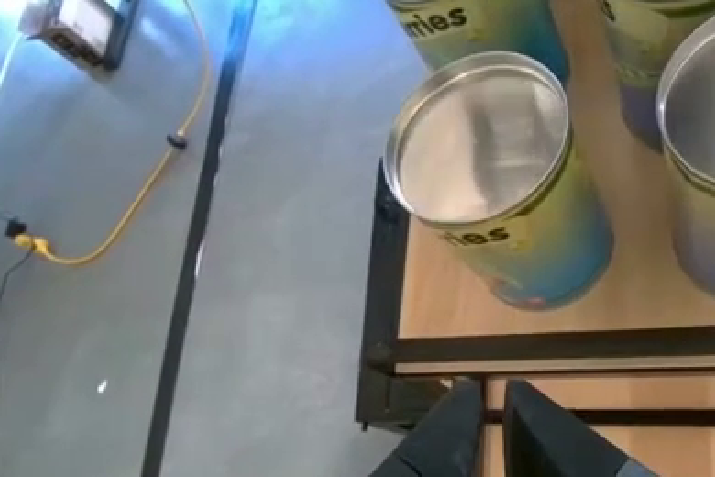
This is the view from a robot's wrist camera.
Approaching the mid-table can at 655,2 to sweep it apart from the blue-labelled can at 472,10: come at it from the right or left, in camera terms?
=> left
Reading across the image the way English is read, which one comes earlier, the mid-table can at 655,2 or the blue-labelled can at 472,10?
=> the blue-labelled can
